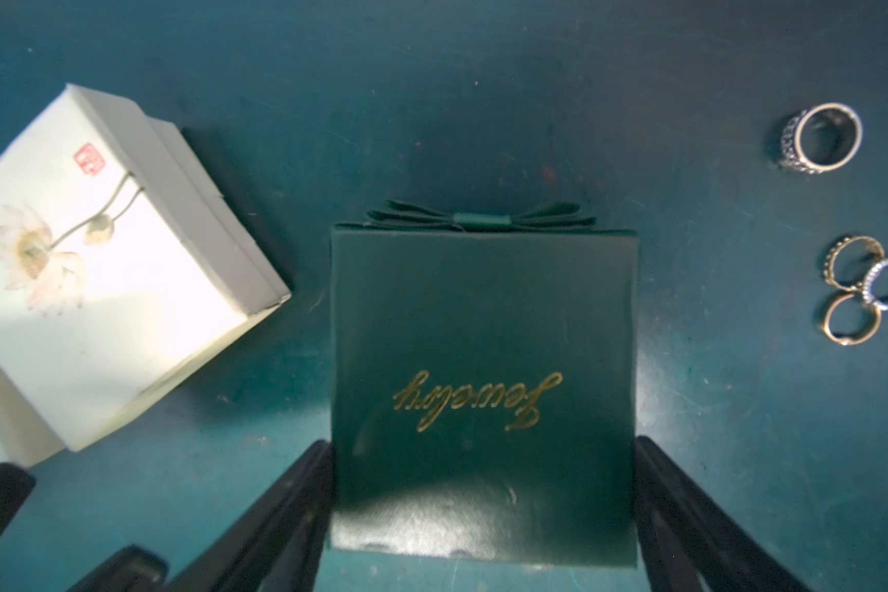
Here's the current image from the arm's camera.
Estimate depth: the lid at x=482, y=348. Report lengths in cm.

About 9.1 cm from the camera.

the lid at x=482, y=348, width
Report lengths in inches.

The lid at x=482, y=348: about 3.1 in.

